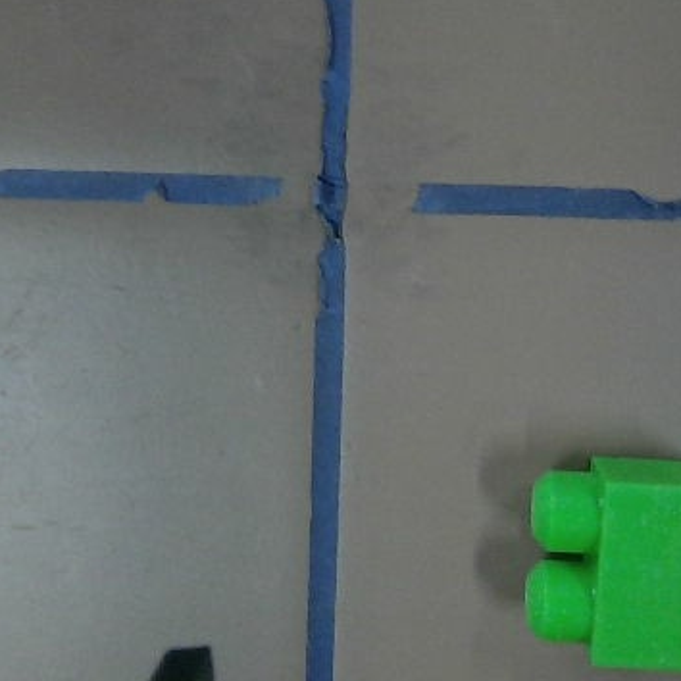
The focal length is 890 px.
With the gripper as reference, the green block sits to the right.
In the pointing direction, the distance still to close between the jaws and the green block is 12.0 cm.
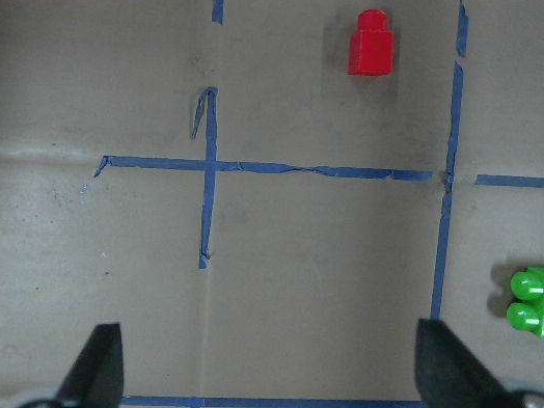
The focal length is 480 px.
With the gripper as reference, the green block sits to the right.
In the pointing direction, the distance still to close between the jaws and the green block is 29.9 cm.
